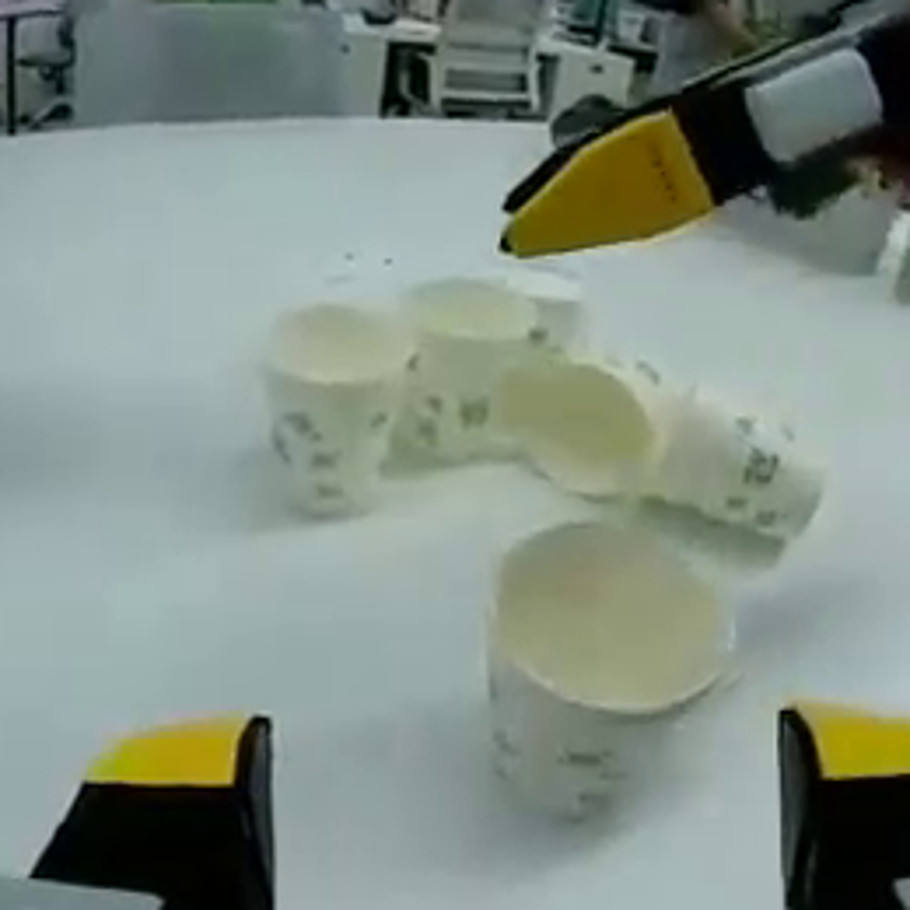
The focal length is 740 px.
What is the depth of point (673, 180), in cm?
17.7
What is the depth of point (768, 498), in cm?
36.1
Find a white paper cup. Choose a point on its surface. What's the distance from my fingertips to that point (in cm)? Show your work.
Where the fingertips would meet: at (505, 663), depth ~ 12.4 cm
White paper cup: at (334, 365), depth ~ 32.4 cm
Forward = object depth - fingertip depth = 32.4 - 12.4 = 20.0 cm
Right of the fingertips ~ -8.0 cm
Down from the fingertips ~ -5.5 cm
Distance = sqrt(forward**2 + right**2 + down**2) = sqrt(20.0**2 + (-8.0)**2 + (-5.5)**2) = 22.2 cm
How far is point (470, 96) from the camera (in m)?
2.99
